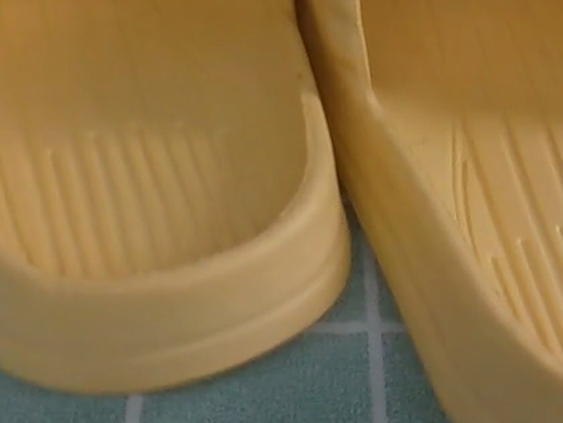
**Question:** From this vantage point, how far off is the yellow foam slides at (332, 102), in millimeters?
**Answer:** 264mm

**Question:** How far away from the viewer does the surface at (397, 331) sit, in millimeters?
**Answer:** 249mm

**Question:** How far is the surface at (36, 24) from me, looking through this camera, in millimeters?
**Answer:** 291mm

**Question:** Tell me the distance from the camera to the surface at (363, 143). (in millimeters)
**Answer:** 253mm

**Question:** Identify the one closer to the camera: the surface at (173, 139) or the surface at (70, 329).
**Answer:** the surface at (70, 329)

